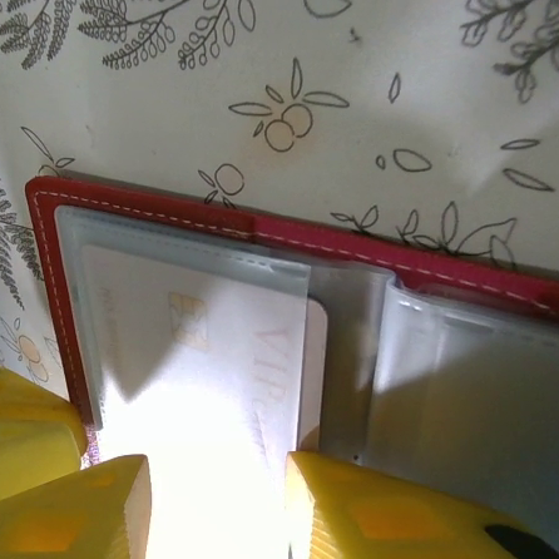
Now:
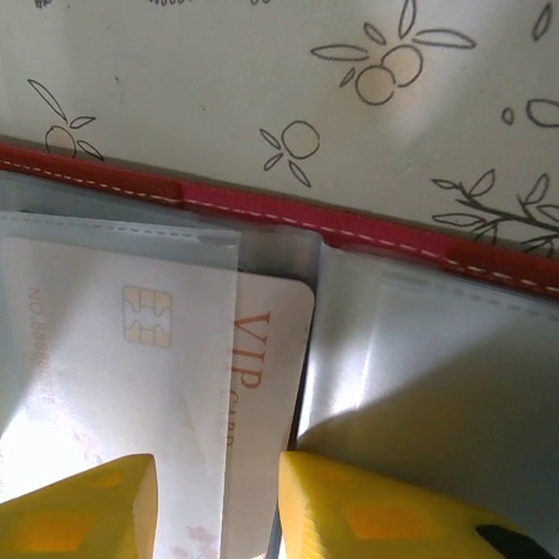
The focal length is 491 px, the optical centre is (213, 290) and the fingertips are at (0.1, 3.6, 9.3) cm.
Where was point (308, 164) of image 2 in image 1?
[237, 199]
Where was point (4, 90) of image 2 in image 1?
[3, 135]
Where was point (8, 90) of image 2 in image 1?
[6, 135]
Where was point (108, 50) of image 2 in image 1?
[79, 104]
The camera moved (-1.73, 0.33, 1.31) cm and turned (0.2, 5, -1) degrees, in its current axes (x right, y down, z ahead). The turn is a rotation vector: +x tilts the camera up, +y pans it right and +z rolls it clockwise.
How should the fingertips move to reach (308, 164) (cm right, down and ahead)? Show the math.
Match in image 1: (237, 199)
Lens distortion: small
Without the rotation = (237, 199) rotated by (-0.2, -5, 1) degrees = (196, 201)
Shift in x = 196 − 308 = -112 px
Pixels from centre = 196 − 213 = -17 px
Depth = (focal length × move right − pixels from centre × move ahead) ÷ shift = (491 × (-1.73) − (-17) × 1.31) ÷ (-112) = (-849.43 − (-22.27)) ÷ (-112) = -827.16 ÷ (-112) = 7.4 cm
Right of the camera = (x − centre x) × depth ÷ focal length = (308 − 213) × 7.4 ÷ 491 = 1.4 cm
Down from the camera = (y − centre y) × depth ÷ focal length = (164 − 290) × 7.4 ÷ 491 = -1.9 cm
From the fingertips = (right, down, depth) − fingertips = (1.4, -1.9, 7.4) − (0.1, 3.6, 9.3) = (1.3, -5.5, -1.9) cm
Would the fingertips close on that exact spot? no
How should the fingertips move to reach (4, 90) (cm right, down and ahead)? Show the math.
Match in image 1: (3, 135)
Lens distortion: small
Without the rotation = (3, 135) rotated by (-0.2, -5, 1) degrees = (-47, 126)
Shift in x = -47 − 4 = -51 px
Pixels from centre = -47 − 213 = -260 px
Depth = (focal length × move right − pixels from centre × move ahead) ÷ shift = (491 × (-1.73) − (-260) × 1.31) ÷ (-51) = (-849.43 − (-340.6)) ÷ (-51) = -508.83 ÷ (-51) = 10.0 cm
Right of the camera = (x − centre x) × depth ÷ focal length = (4 − 213) × 10.0 ÷ 491 = -4.3 cm
Down from the camera = (y − centre y) × depth ÷ focal length = (90 − 290) × 10.0 ÷ 491 = -4.1 cm
From the fingertips = (right, down, depth) − fingertips = (-4.3, -4.1, 10.0) − (0.1, 3.6, 9.3) = (-4.4, -7.7, 0.7) cm
Would the fingertips close on that exact spot? no
